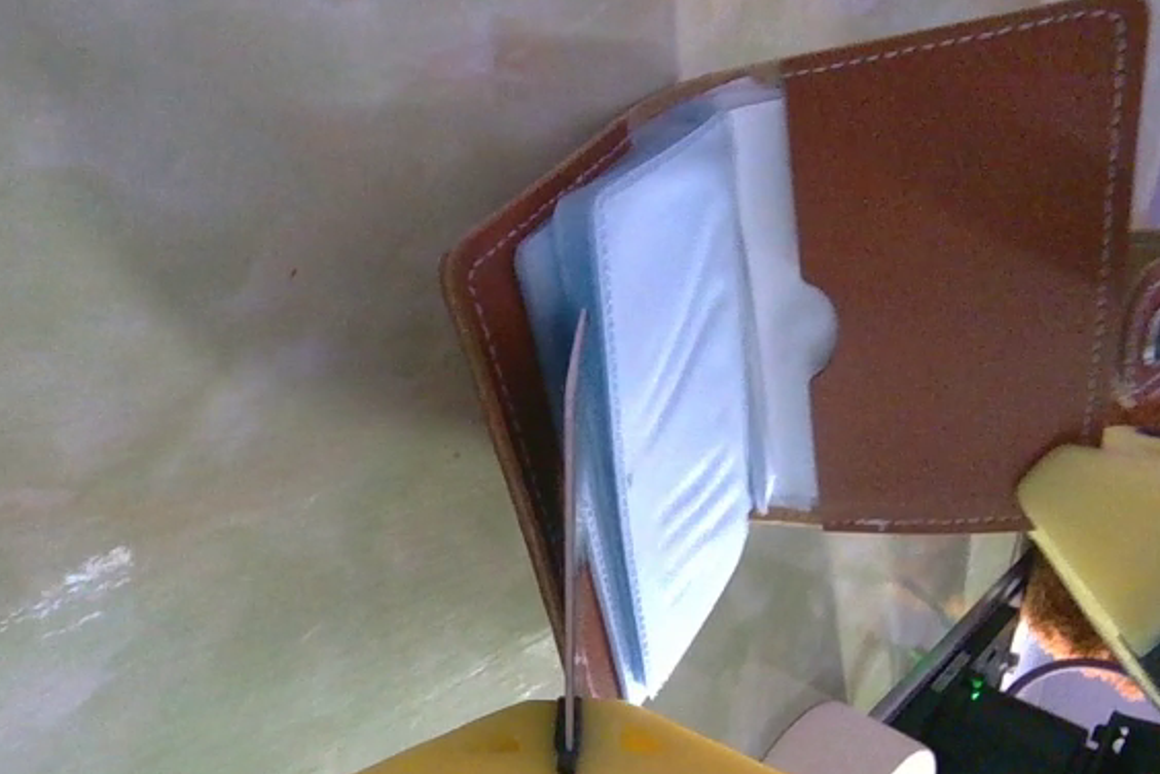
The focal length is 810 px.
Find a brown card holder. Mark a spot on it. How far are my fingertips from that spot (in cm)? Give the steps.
Where the fingertips would meet: at (568, 695), depth ≈ 9.5 cm
Brown card holder: at (963, 153), depth ≈ 14.5 cm
Ahead = object depth − fingertip depth = 14.5 − 9.5 = 5.0 cm
Right of the fingertips ≈ 7.2 cm
Down from the fingertips ≈ -8.2 cm
Total distance = √(ahead² + right² + down²) = √(5.0² + 7.2² + (-8.2)²) = 12.0 cm
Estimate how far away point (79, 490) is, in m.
0.098
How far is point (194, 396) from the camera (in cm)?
10.5
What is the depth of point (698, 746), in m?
0.078
